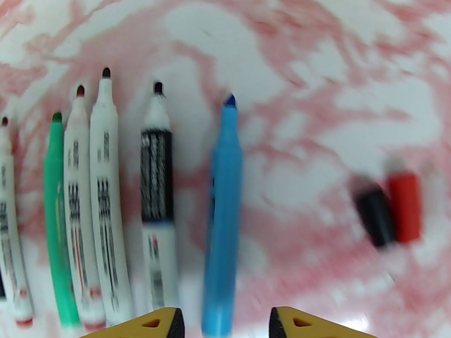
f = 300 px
Query: Would light from a torch held at the blue pen seen at <222, 235> have to travel right or left across the picture to reach the white pen seen at <9, 251>?
A) right B) left
Result: B
Query: Measuring each object's horizontal distance from the right edge of the image, which is farther, the blue pen seen at <222, 235> or the white pen seen at <9, 251>?
A) the blue pen B) the white pen
Result: B
